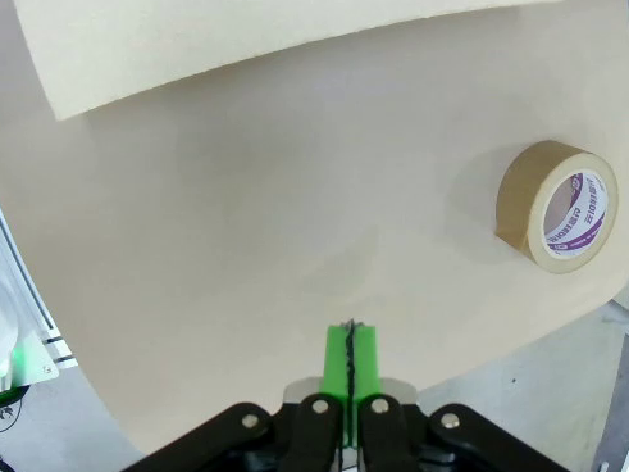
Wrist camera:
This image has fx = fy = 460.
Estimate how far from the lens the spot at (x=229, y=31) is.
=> Around 20.8 cm.
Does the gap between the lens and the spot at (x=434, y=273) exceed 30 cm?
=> Yes.
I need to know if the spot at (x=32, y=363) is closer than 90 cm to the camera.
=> Yes.
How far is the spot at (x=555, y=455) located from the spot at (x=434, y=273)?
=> Around 246.7 cm.
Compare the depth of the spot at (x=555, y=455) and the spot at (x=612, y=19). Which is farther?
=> The spot at (x=555, y=455).
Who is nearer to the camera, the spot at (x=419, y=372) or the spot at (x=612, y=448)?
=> The spot at (x=419, y=372).
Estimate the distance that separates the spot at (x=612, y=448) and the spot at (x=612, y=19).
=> Around 306.4 cm.
